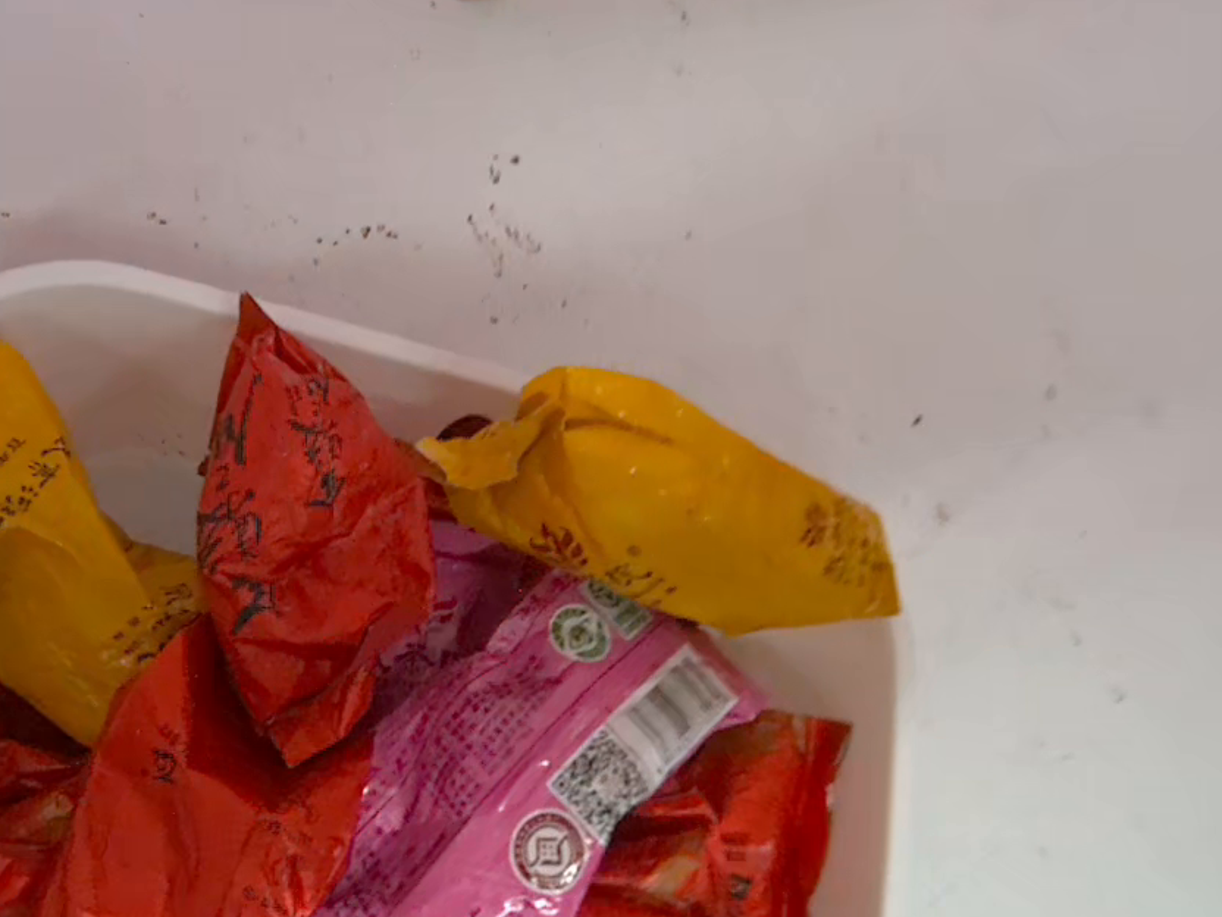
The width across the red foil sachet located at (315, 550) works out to 46 mm.
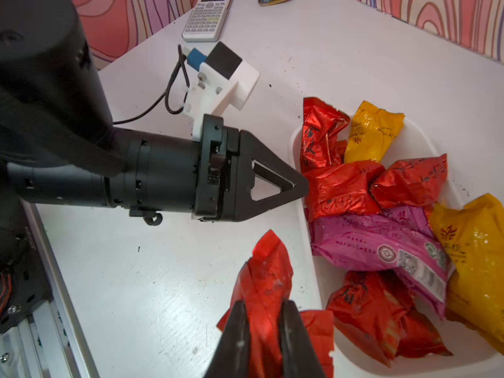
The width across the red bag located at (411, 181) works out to 43 mm.
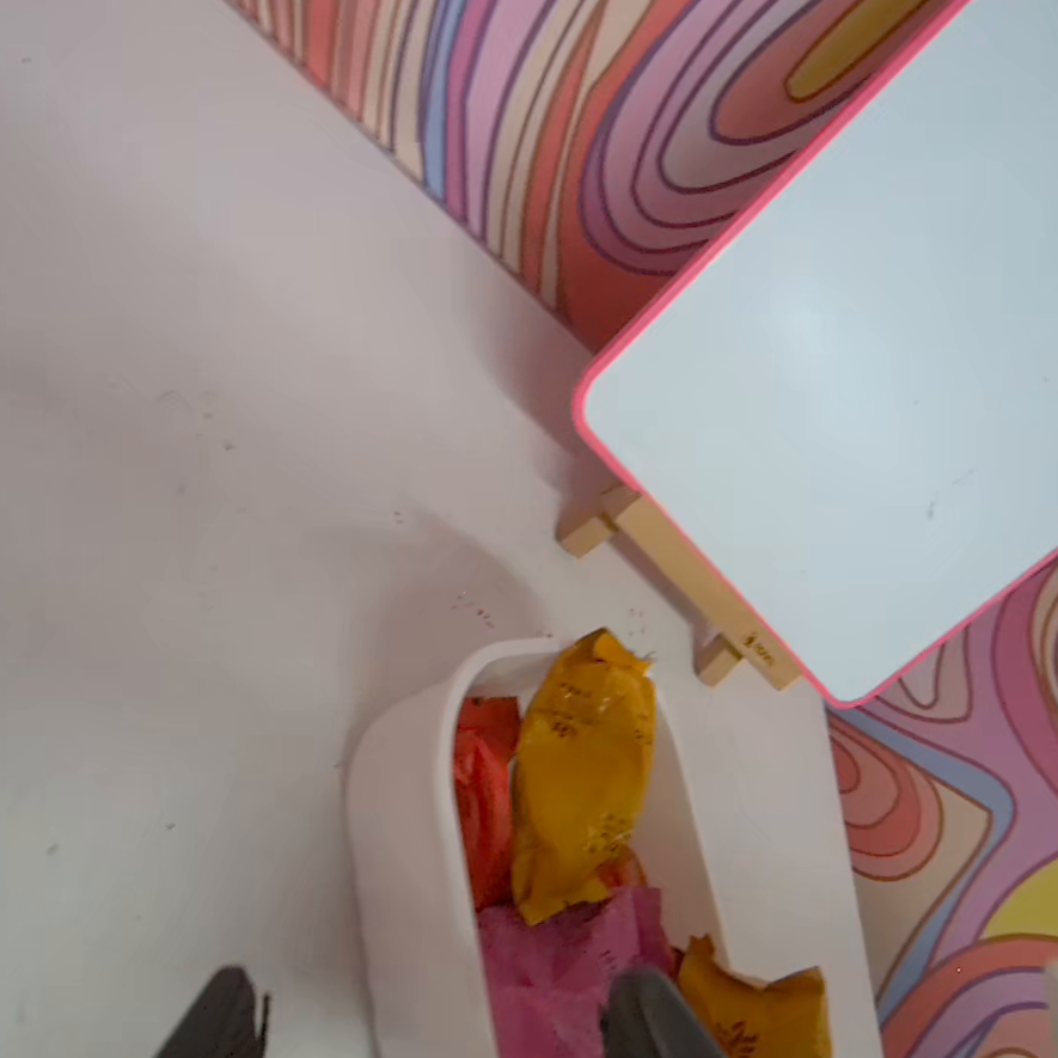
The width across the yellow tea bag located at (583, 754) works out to 51 mm.
